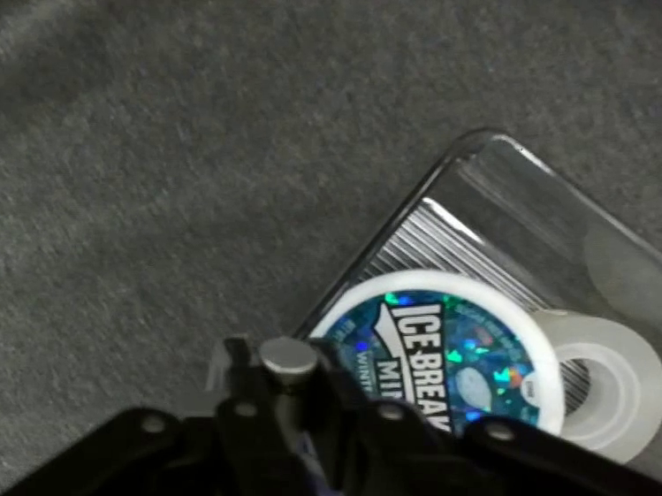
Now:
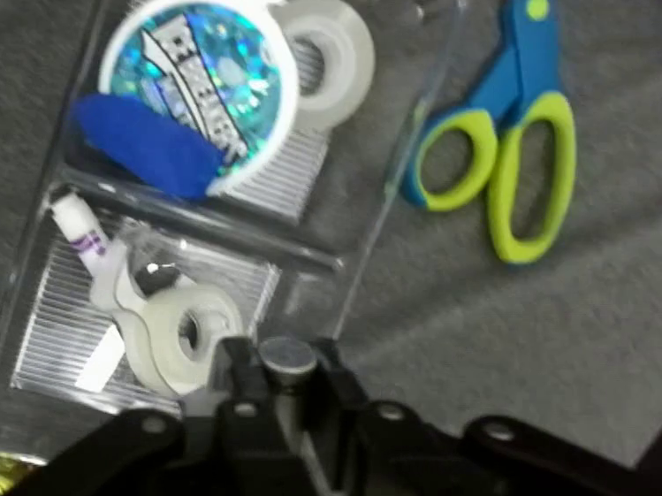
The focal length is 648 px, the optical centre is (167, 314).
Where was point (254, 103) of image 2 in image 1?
hidden
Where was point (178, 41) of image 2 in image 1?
[420, 328]
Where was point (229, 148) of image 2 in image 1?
hidden
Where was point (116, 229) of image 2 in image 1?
hidden
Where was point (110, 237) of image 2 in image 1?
hidden
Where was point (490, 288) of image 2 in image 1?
out of view
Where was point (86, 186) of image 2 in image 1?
hidden
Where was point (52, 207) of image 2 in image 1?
hidden
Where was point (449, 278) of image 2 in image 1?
out of view
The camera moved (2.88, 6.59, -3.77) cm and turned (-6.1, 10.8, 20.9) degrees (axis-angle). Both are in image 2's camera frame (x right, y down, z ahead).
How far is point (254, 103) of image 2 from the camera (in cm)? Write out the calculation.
Match in image 1: hidden, so can't triangulate
Depth ≈ 25.1 cm
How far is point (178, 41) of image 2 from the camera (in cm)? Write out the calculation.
Match in image 1: (420, 328)
Lens distortion: small
Without the rotation = (420, 328) rotated by (6.1, -10.8, -20.9) degrees = (268, 195)
Parallax in y = 195 − 41 = 154 px
Pixels from centre = 195 − 314 = -119 px
Depth = (focal length × move down − pixels from centre × move ahead) / parallax = (648 × 6.59 − (-119) × (-3.77)) / 154 = (4270.32 − 448.63) / 154 = 3821.69 / 154 = 24.8 cm
